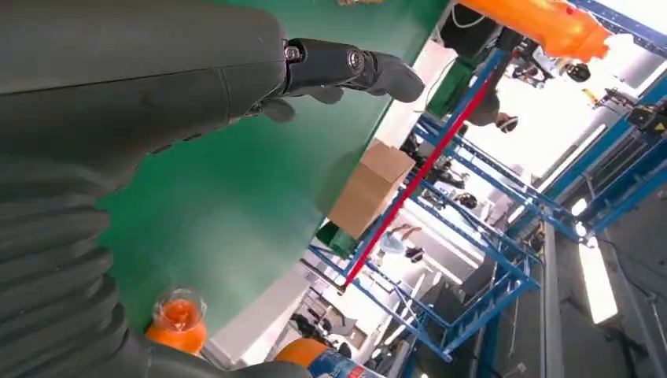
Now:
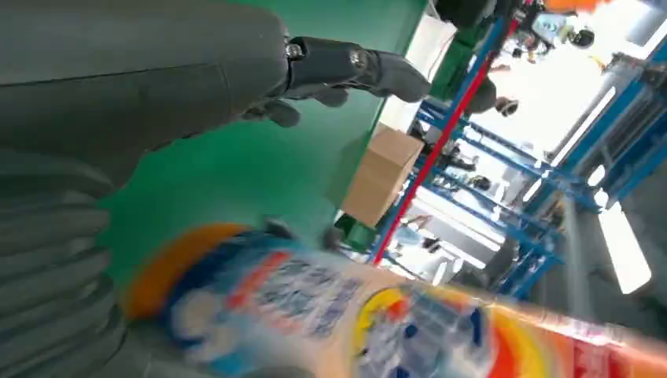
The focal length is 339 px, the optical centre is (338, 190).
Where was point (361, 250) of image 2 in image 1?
[343, 254]
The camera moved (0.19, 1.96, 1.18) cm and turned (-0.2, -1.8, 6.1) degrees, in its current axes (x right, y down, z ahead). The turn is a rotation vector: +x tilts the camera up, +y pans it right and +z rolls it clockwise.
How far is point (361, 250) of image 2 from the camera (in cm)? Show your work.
In image 1: (343, 254)
Lens distortion: small
Corrected for the turn = (343, 254) rotated by (0.2, 1.8, -6.1) degrees = (360, 251)
Parallax in x = 360 - 361 = -1 px, too small to triangulate
Depth ≈ 253.3 cm
